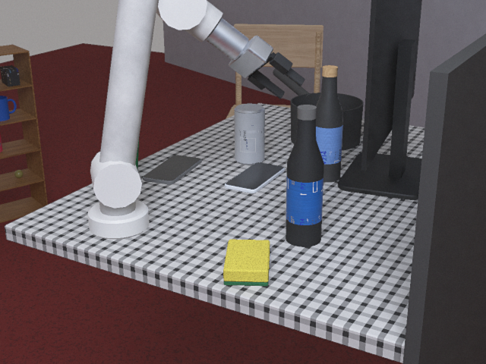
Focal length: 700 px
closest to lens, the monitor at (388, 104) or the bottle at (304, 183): The bottle
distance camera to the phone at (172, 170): 1.5 meters
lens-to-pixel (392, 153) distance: 1.4 meters
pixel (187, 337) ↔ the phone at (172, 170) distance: 1.1 meters
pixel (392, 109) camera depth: 1.4 meters
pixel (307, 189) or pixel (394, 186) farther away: Pixel (394, 186)
